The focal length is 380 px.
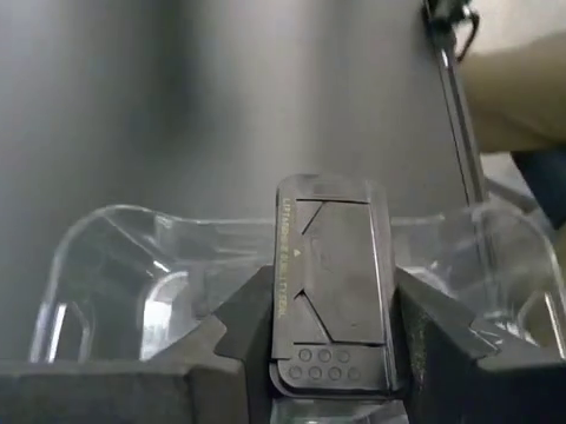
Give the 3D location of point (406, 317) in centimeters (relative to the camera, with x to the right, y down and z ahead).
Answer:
(2.8, 2.4, 8.4)

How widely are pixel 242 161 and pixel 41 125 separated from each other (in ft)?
0.58

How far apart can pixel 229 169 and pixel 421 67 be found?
0.701 feet

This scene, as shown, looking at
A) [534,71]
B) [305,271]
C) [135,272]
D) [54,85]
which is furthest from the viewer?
[534,71]

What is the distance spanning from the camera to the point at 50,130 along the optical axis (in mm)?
334

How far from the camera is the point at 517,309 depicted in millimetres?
289

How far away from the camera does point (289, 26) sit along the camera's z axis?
1.252 ft

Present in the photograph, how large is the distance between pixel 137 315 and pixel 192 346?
0.24 meters

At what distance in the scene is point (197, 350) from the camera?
60mm

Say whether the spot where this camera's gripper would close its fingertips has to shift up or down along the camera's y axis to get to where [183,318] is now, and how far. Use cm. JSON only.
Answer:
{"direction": "down", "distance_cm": 5.7}

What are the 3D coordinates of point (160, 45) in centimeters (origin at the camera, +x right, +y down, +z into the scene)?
(-11.6, -15.9, 36.9)

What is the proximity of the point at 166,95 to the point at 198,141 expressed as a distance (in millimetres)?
57

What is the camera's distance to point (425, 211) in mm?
317

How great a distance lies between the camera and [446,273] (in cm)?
29.9

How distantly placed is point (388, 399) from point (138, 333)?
0.796 feet

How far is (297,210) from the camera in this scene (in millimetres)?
97

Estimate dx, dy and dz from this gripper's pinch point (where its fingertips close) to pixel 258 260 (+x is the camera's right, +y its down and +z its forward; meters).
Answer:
(-0.033, 0.018, 0.190)

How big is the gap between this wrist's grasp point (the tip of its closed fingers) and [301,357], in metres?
0.03

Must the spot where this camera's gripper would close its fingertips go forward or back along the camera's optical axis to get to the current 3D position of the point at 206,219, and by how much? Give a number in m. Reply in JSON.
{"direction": "forward", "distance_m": 0.201}

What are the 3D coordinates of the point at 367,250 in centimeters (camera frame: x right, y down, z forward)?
(2.0, 0.9, 9.1)

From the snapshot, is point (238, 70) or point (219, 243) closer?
point (219, 243)

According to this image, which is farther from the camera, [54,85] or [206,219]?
[54,85]

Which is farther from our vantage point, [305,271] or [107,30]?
[107,30]

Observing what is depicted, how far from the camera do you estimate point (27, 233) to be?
30.2cm

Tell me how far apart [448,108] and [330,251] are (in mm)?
318

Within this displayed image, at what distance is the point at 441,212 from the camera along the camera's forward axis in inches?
12.47

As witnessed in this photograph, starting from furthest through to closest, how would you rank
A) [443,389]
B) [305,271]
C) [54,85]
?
[54,85], [305,271], [443,389]
